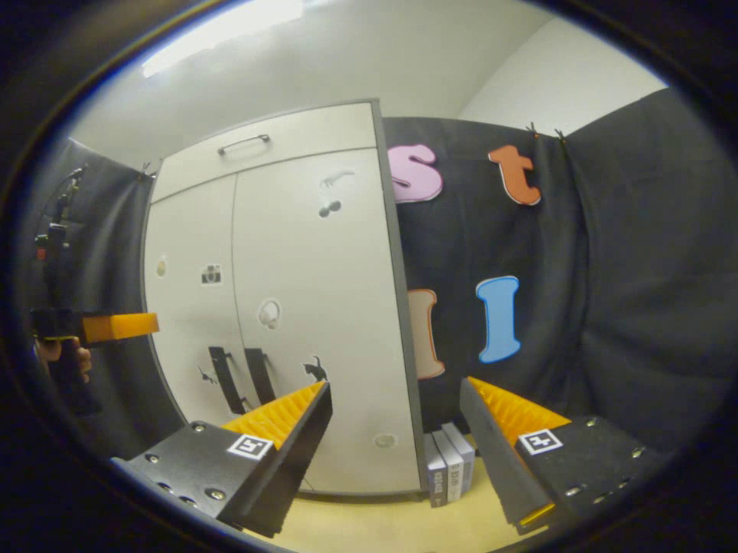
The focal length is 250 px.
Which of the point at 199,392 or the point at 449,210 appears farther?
the point at 449,210

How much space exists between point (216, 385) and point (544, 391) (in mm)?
1027

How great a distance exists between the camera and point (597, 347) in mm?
550

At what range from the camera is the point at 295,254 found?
35.2 cm

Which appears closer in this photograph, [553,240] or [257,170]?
[257,170]

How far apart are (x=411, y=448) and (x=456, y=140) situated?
99.7 centimetres

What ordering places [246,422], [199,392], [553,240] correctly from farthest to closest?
[553,240], [199,392], [246,422]

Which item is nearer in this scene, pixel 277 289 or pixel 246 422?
pixel 246 422

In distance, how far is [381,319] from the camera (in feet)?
1.148

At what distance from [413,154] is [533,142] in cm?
54.9

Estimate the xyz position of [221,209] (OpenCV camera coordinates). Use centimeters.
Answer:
(-26.0, -13.2, 36.2)

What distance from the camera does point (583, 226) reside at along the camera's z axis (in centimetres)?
62.9

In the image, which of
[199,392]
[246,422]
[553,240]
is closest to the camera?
[246,422]

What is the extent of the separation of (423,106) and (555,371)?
8.341 feet

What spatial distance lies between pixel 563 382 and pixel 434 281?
0.719 m

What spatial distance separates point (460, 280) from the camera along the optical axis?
67.7cm

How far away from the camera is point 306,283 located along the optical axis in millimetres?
350

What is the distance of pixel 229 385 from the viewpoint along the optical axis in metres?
0.338

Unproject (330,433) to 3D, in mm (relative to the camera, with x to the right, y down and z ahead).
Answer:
(-76, 307, 346)

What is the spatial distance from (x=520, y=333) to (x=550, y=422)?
734 millimetres

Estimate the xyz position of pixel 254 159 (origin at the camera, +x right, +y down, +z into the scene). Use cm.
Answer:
(-21.9, -24.7, 38.0)

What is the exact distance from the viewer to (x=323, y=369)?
0.346 meters

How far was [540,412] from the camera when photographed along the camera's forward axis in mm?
81
